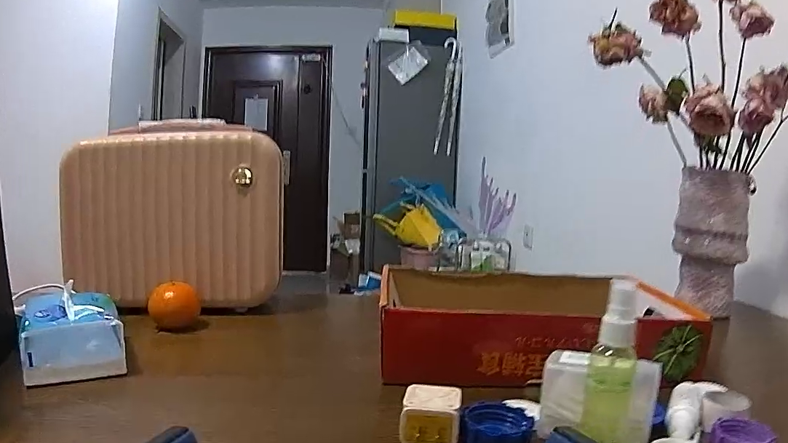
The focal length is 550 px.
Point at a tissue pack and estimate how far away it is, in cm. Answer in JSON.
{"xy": [70, 338], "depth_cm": 43.7}
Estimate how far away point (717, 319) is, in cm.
75.4
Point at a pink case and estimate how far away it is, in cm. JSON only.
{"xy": [172, 218], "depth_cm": 66.0}
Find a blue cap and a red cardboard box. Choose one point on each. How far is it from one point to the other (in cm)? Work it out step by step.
Blue cap: at (495, 429), depth ≈ 36.0 cm
Red cardboard box: at (469, 346), depth ≈ 47.2 cm
Difference in the image plane ≈ 4.7 cm
Depth difference = 47.2 - 36.0 = 11.2 cm
Straight-line distance = sqrt(difference in the image plane^2 + depth difference^2) = sqrt(4.7^2 + 11.2^2) = 12.1 cm
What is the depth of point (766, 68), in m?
0.791
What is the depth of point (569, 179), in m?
1.781
